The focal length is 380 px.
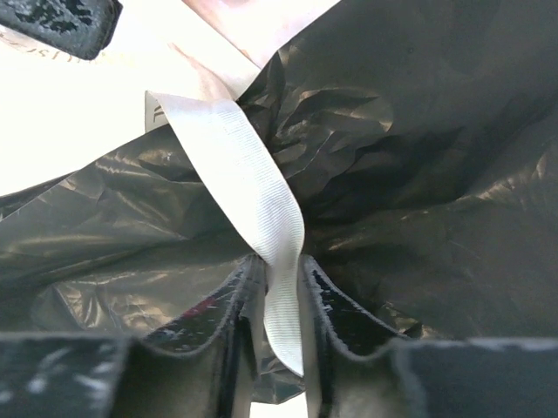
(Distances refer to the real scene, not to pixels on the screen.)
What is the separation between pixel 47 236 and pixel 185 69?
0.474 ft

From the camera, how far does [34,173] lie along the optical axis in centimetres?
26.3

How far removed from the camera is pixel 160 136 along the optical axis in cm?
14.7

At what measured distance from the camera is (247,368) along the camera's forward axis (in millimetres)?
80

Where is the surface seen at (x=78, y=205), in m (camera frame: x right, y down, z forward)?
(-0.079, -0.002, 0.150)

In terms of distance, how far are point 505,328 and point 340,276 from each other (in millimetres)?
65

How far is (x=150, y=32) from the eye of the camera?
10.00 inches

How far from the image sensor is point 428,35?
0.414 ft

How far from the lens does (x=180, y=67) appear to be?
25.0 cm

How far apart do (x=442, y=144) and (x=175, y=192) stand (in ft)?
0.34

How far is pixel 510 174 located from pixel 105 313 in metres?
0.19

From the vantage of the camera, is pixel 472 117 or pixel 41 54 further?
pixel 41 54

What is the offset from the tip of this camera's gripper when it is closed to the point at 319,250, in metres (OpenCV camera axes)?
(0.018, -0.003, 0.017)

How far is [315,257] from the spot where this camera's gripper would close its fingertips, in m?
0.02

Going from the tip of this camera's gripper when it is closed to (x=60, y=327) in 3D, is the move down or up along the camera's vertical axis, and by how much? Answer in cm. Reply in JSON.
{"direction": "down", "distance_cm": 3.6}

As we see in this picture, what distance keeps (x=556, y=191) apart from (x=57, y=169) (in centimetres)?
28.6

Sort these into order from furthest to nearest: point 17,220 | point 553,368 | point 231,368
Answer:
point 17,220 → point 231,368 → point 553,368

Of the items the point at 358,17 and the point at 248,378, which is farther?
the point at 358,17

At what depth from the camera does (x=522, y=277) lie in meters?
0.14

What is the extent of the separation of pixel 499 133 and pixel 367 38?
0.201 ft

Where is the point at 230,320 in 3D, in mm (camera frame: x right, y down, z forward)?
(-11, 25, 83)

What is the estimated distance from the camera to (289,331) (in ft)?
0.47

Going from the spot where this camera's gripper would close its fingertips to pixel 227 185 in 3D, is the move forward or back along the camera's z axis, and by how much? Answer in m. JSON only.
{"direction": "back", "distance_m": 0.019}

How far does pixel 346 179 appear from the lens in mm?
143

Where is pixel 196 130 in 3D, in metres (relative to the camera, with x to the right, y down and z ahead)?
(-0.029, -0.028, 0.132)

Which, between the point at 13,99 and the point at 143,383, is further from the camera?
the point at 13,99

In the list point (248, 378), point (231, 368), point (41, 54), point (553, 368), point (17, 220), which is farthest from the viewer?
point (41, 54)
